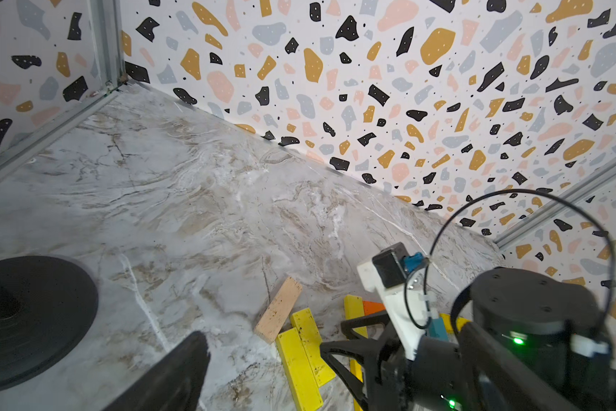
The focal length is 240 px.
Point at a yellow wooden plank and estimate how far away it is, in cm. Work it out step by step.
Location: (289, 342)
Edges: (286, 375), (311, 366)
Span in the image = √((311 - 286)² + (375 - 366)²) = 27 px
Physical span ≈ 3.3 cm
Distance = focal length × physical span / span in the image = 240 × 3.3 / 27 = 29.3 cm
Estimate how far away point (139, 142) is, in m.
0.410
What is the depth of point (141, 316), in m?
0.273
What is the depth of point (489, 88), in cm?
53.2
